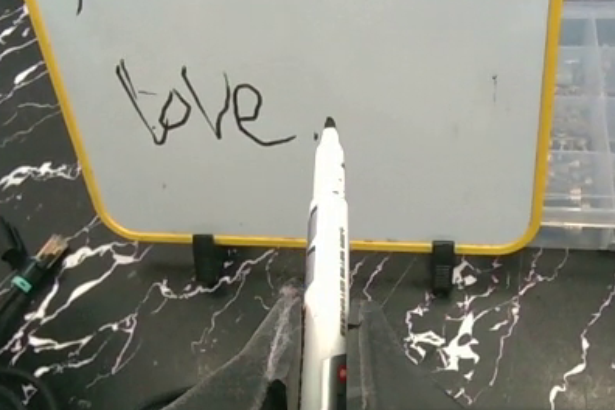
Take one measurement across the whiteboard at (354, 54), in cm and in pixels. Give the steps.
True span ≈ 27.4 cm
Opposite edges: (45, 54), (553, 54)
Span in pixels = 553 - 45 = 508 px
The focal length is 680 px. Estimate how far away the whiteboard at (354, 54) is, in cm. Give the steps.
Distance from the camera = focal length · true span / span in pixels = 680 · 27.4 / 508 = 36.7 cm
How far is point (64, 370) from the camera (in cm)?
41.1
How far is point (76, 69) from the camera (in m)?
0.38
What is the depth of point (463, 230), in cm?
39.7
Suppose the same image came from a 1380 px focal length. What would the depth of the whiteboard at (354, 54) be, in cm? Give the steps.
Distance from the camera = focal length · true span / span in pixels = 1380 · 27.4 / 508 = 74.4 cm
